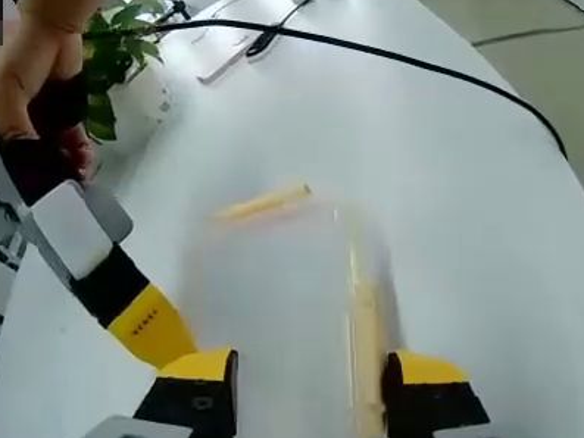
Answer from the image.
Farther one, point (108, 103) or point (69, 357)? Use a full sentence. Looking at point (108, 103) and point (69, 357), the one further back is point (108, 103).
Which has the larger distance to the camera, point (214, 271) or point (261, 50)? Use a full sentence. Between point (261, 50) and point (214, 271), the one that lies farther from the camera is point (261, 50).
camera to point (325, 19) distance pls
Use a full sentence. Point (325, 19) lies at roughly 48.4cm from the camera.
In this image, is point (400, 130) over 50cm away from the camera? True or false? false
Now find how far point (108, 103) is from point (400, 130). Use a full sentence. Point (400, 130) and point (108, 103) sit about 46.3cm from each other.
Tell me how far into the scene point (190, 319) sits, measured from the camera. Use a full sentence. The distance from the camera to point (190, 319) is 25.2cm.
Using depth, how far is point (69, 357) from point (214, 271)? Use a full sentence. The estimated distance from point (214, 271) to point (69, 357) is 29.1cm.
